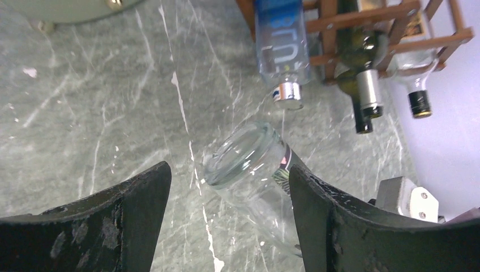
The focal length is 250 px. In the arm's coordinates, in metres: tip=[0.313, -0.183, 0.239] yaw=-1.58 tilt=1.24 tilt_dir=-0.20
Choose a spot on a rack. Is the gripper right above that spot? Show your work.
Rack: at (330, 22)
Going straight down, the gripper lands at: (156, 192)
Error right in the picture ~ 0.181 m
Error up in the picture ~ 0.232 m
Picture right, in the arm's axes = (cos(yaw), sin(yaw)) = (cos(-1.58), sin(-1.58)) = (-0.009, -1.000)
Picture up, in the arm's axes = (-sin(yaw), cos(yaw)) = (1.000, -0.009)
Move = error right * picture right + error up * picture up = 0.181 * (-0.009, -1.000) + 0.232 * (1.000, -0.009) = (0.230, -0.183) m
New position = tip + move = (0.313, -0.183) + (0.230, -0.183) = (0.543, -0.366) m
Distance to move = sqrt(0.230**2 + (-0.183)**2) = 0.294 m
Lined up (within 0.02 m)? 0.294 >= 0.02, so no
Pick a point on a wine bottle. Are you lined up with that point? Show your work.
Wine bottle: at (281, 33)
Going straight down, the gripper lands at: (156, 192)
Error right in the picture ~ 0.092 m
Error up in the picture ~ 0.178 m
Picture right, in the arm's axes = (cos(yaw), sin(yaw)) = (cos(-1.58), sin(-1.58)) = (-0.009, -1.000)
Picture up, in the arm's axes = (-sin(yaw), cos(yaw)) = (1.000, -0.009)
Move = error right * picture right + error up * picture up = 0.092 * (-0.009, -1.000) + 0.178 * (1.000, -0.009) = (0.177, -0.094) m
New position = tip + move = (0.313, -0.183) + (0.177, -0.094) = (0.490, -0.277) m
Distance to move = sqrt(0.177**2 + (-0.094)**2) = 0.200 m
Lined up (within 0.02 m)? 0.200 >= 0.02, so no
